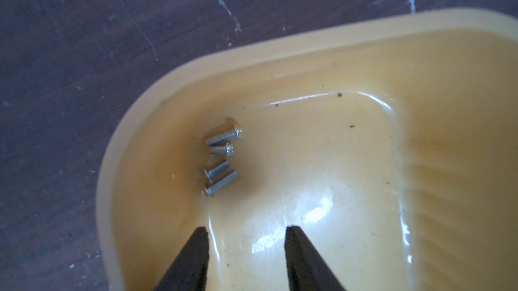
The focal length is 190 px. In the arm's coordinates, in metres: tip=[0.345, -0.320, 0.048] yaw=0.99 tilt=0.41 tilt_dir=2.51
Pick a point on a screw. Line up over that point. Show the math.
Screw: at (235, 132)
Where the gripper would land: (243, 204)
Gap right in the picture: about -0.004 m
Gap up in the picture: about 0.045 m
Picture right, in the arm's axes = (cos(yaw), sin(yaw)) = (cos(0.99), sin(0.99)) = (0.549, 0.836)
Picture up, in the arm's axes = (-sin(yaw), cos(yaw)) = (-0.836, 0.549)
Move = gap right * picture right + gap up * picture up = -0.004 * (0.549, 0.836) + 0.045 * (-0.836, 0.549) = (-0.040, 0.021) m
New position = tip + move = (0.345, -0.320) + (-0.040, 0.021) = (0.305, -0.299) m
Distance to move = sqrt((-0.040)^2 + 0.021^2) = 0.045 m
Lined up to begin with (within 0.02 m)? 0.045 >= 0.02, so no
